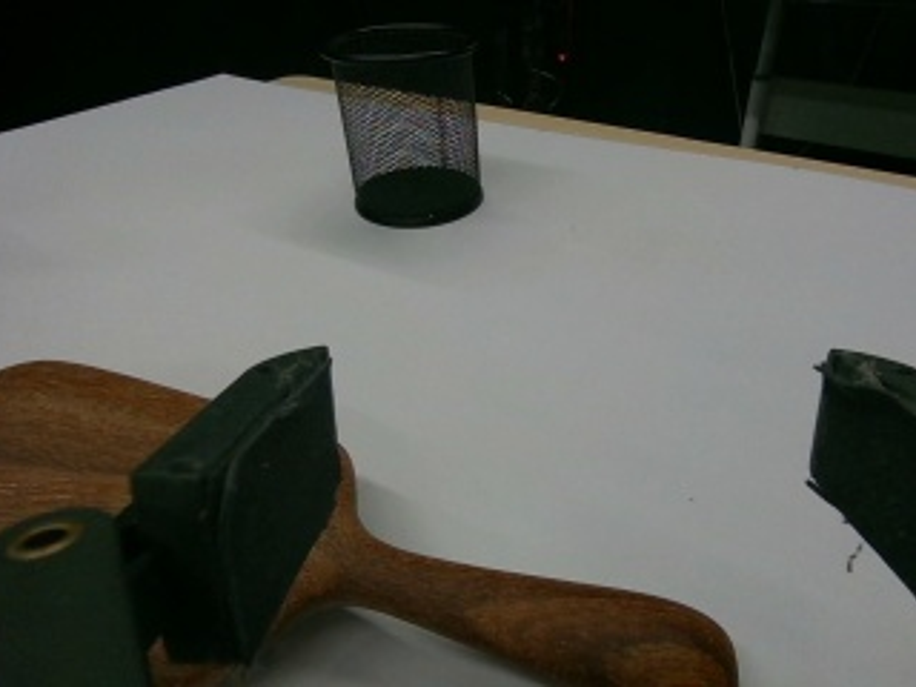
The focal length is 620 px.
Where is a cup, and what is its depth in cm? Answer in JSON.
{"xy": [402, 64], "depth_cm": 31.8}
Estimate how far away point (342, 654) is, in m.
0.173
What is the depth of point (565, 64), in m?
2.037
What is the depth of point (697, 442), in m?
0.233
